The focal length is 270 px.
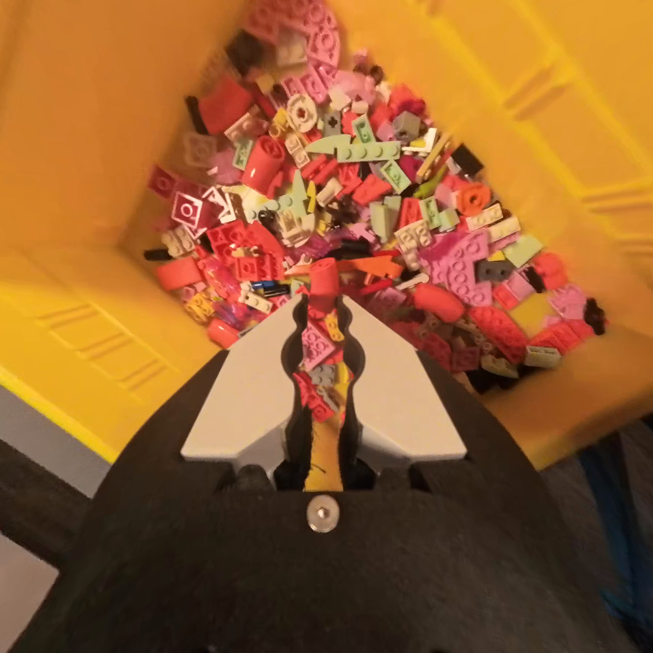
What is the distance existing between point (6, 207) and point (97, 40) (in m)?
0.082

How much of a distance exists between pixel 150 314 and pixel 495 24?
0.204 meters

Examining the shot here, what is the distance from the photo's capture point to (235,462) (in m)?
0.063

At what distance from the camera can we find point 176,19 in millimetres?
121

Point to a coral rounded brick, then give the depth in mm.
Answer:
[323,279], 139 mm

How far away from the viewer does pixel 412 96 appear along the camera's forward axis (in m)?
0.131

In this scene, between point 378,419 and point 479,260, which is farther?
point 479,260

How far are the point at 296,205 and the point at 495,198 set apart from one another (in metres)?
0.109

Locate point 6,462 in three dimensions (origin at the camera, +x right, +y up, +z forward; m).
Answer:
(-1.717, -0.728, 1.472)

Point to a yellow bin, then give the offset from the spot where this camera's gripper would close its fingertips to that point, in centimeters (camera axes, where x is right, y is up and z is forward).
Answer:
(88,148), offset (-11.5, 7.1, -1.9)

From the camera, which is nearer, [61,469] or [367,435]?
[367,435]

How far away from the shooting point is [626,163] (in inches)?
3.27

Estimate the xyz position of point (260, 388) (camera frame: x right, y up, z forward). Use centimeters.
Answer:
(-2.0, -1.8, 8.1)

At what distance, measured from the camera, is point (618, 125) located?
7.7 centimetres

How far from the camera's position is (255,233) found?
16.1cm

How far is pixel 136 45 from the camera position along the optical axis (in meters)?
0.118

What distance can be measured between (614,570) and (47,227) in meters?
1.874

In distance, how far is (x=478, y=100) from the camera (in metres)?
0.106

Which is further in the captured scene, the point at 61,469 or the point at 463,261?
the point at 61,469
